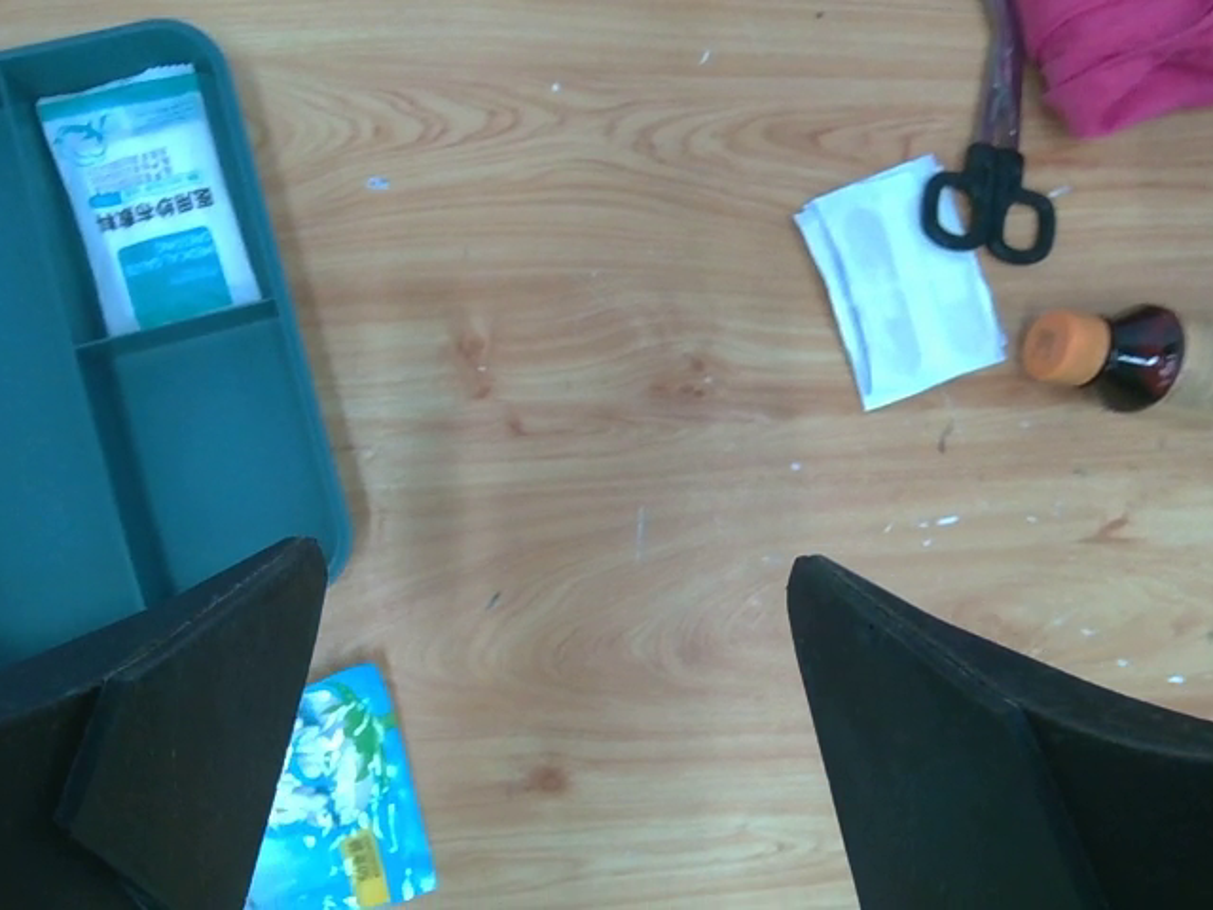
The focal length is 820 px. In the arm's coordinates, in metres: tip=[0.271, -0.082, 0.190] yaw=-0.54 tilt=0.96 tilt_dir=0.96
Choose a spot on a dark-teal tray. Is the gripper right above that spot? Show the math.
Dark-teal tray: pixel (88, 463)
Spot straight below the gripper: (513, 545)
Gap right in the image ≈ -0.164 m
Gap up in the image ≈ 0.028 m
Image right, in the arm's axes = (cos(yaw), sin(yaw)) = (cos(-0.54), sin(-0.54)) = (0.858, -0.514)
Image up, in the arm's axes = (-sin(yaw), cos(yaw)) = (0.514, 0.858)
Move = gap right × image right + gap up × image up = -0.164 × (0.858, -0.514) + 0.028 × (0.514, 0.858) = (-0.126, 0.108) m
New position = tip + move = (0.271, -0.082) + (-0.126, 0.108) = (0.145, 0.026) m
Length of the move = √((-0.126)² + 0.108²) = 0.166 m
Lined up (within 0.02 m)? 0.166 ≥ 0.02, so no
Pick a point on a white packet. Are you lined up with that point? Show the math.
White packet: pixel (126, 131)
Spot straight below the gripper: (513, 545)
Gap right in the image ≈ -0.154 m
Gap up in the image ≈ 0.155 m
Image right, in the arm's axes = (cos(yaw), sin(yaw)) = (cos(-0.54), sin(-0.54)) = (0.858, -0.514)
Image up, in the arm's axes = (-sin(yaw), cos(yaw)) = (0.514, 0.858)
Move = gap right × image right + gap up × image up = -0.154 × (0.858, -0.514) + 0.155 × (0.514, 0.858) = (-0.052, 0.212) m
New position = tip + move = (0.271, -0.082) + (-0.052, 0.212) = (0.219, 0.130) m
Length of the move = √((-0.052)² + 0.212²) = 0.218 m
Lined up (within 0.02 m)? 0.218 ≥ 0.02, so no
